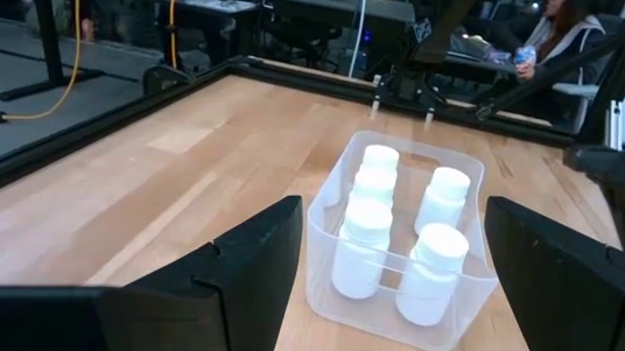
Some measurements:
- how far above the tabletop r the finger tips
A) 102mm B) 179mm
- B) 179mm
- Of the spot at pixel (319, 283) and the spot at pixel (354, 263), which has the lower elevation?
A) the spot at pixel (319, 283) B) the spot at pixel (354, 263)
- A) the spot at pixel (319, 283)
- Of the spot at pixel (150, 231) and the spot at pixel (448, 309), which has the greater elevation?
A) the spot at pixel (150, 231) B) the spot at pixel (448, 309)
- B) the spot at pixel (448, 309)
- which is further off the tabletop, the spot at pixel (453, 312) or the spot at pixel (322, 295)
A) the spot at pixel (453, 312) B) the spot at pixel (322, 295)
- A) the spot at pixel (453, 312)
